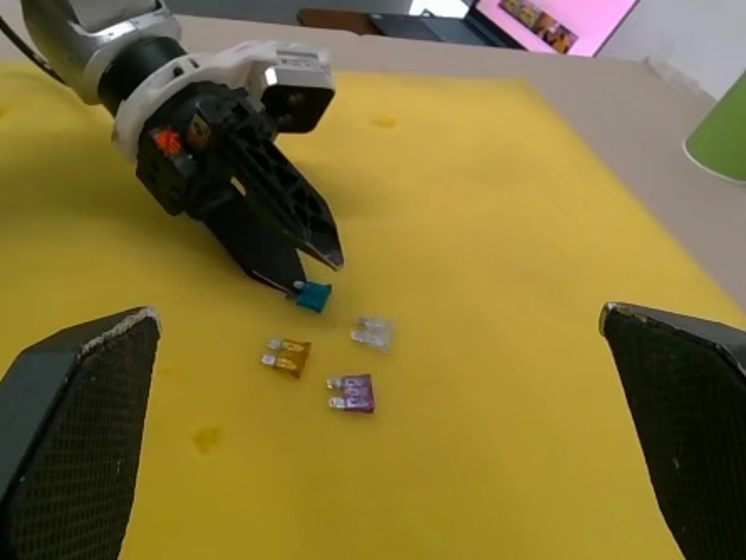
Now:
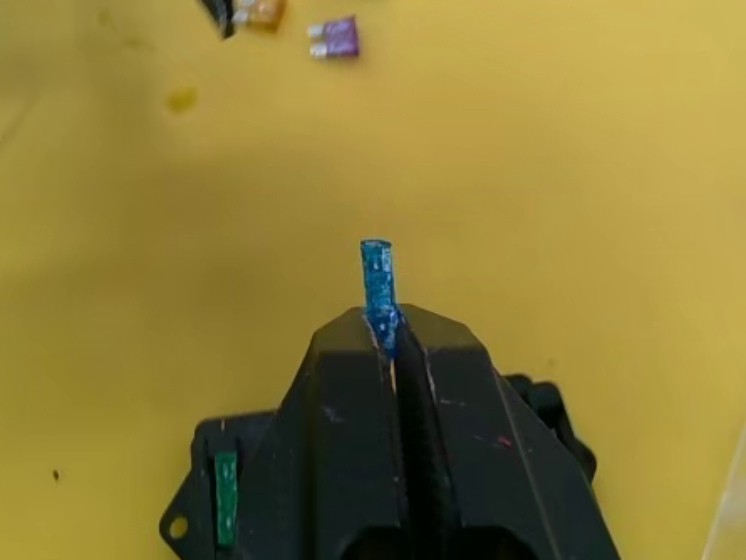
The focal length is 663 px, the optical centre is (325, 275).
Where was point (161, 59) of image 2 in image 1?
[195, 394]
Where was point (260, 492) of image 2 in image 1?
on the gripper
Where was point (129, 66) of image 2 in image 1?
[165, 398]
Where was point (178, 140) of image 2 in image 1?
[206, 483]
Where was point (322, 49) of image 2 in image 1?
[341, 402]
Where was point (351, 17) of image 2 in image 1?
[367, 375]
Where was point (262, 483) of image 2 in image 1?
on the gripper
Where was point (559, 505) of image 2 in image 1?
on the gripper
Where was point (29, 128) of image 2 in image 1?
hidden
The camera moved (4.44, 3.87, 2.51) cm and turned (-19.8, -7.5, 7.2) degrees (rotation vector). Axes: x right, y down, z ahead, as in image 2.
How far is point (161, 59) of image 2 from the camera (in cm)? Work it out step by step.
In image 1: (195, 394)
Lens distortion: small
Without the rotation = (195, 394) rotated by (19.8, 7.5, -7.2) degrees = (286, 172)
Shift in x = 286 - 161 = 125 px
Pixels from centre = 286 - 325 = -39 px
Depth = (focal length * move right - pixels from centre * move ahead) / shift = (663 * 4.44 - (-39) * 2.51) / 125 = (2943.72 - (-97.89)) / 125 = 3041.61 / 125 = 24.3 cm
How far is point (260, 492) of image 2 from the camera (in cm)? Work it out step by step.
In image 1: it moves with the camera, so can't triangulate
Depth by eye ≈ 6.4 cm
